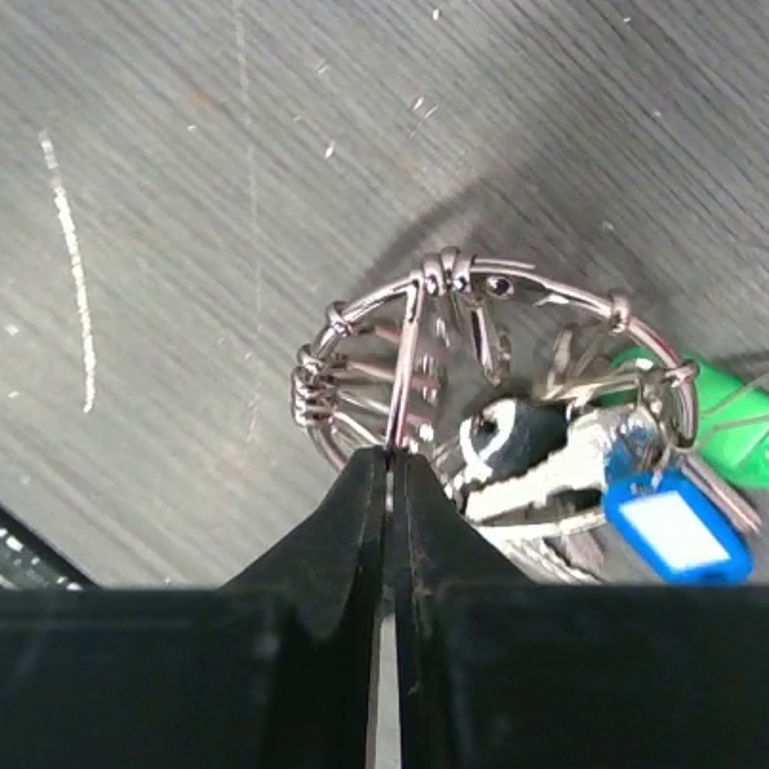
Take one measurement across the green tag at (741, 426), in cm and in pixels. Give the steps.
True span ≈ 2.1 cm
Endpoints: (718, 473), (760, 389)
Apparent span = sqrt((760 - 718)^2 + (473 - 389)^2) = 94 px
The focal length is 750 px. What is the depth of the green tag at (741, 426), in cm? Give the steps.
Distance from the camera = focal length * true span / apparent span = 750 * 2.1 / 94 = 16.8 cm
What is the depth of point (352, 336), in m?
0.178
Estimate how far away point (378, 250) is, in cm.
17.1
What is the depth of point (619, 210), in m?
0.152
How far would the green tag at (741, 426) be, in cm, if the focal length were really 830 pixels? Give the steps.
Distance from the camera = focal length * true span / apparent span = 830 * 2.1 / 94 = 18.5 cm
